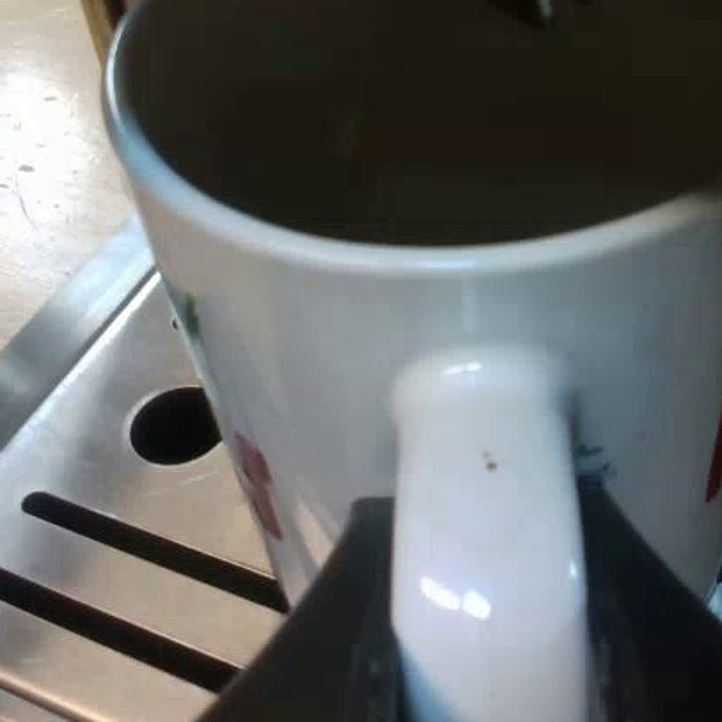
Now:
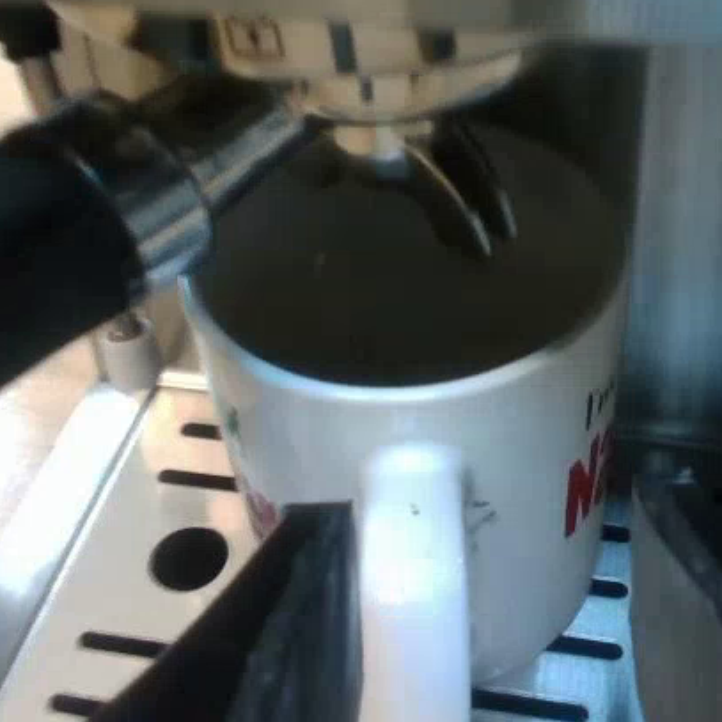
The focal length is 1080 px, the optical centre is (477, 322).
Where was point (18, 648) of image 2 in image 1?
out of view
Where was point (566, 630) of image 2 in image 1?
hidden
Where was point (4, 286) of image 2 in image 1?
out of view
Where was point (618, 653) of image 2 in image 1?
hidden
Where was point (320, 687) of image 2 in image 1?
on the gripper
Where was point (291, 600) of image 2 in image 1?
on the gripper
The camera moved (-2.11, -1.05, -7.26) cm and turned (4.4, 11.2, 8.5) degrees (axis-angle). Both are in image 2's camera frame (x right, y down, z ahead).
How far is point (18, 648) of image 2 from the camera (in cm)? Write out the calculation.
In image 1: out of view, so can't triangulate
Estimated depth: about 24.7 cm
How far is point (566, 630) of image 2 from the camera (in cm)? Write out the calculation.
In image 1: hidden, so can't triangulate
Estimated depth: about 24.7 cm
